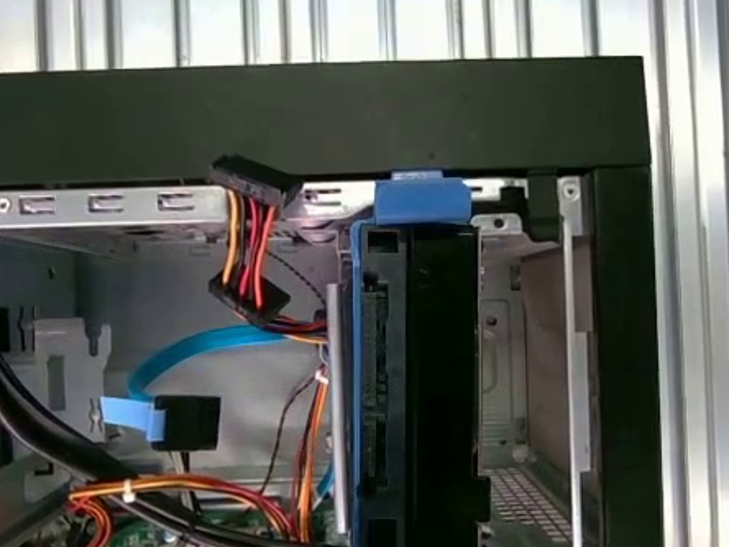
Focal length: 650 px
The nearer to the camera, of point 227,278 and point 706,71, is point 227,278.
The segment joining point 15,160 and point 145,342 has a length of 187 millimetres.
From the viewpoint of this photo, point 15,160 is 204 millimetres away.
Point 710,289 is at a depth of 379 millimetres.
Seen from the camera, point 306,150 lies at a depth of 203 millimetres.
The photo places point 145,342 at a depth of 374 millimetres.
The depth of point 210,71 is 205 millimetres.
